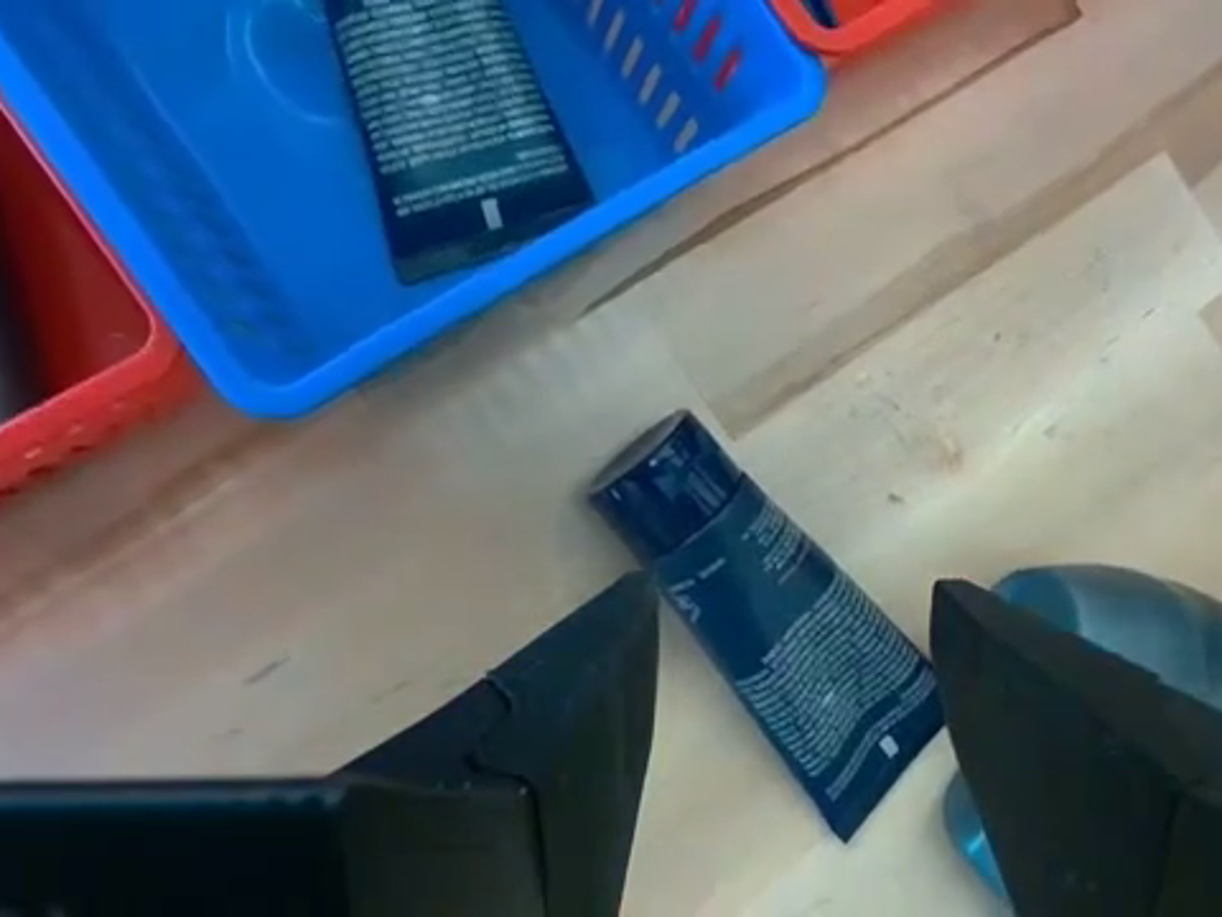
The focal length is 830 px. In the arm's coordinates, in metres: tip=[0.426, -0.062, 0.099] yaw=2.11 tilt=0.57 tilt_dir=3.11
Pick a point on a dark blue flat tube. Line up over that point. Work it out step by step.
Dark blue flat tube: pixel (777, 625)
Going straight down, the gripper lands at: (675, 596)
Error right in the picture ≈ 0.023 m
Error up in the picture ≈ -0.007 m
Picture right, in the arm's axes = (cos(yaw), sin(yaw)) = (cos(2.11), sin(2.11)) = (-0.513, 0.858)
Picture up, in the arm's axes = (-sin(yaw), cos(yaw)) = (-0.858, -0.513)
Move = error right · picture right + error up · picture up = 0.023 · (-0.513, 0.858) + (-0.007) · (-0.858, -0.513) = (-0.006, 0.023) m
Target = tip + move = (0.426, -0.062) + (-0.006, 0.023) = (0.420, -0.039) m
Distance to move = √((-0.006)² + 0.023²) = 0.024 m
Lined up before the move (within 0.02 m)? 0.024 ≥ 0.02, so no
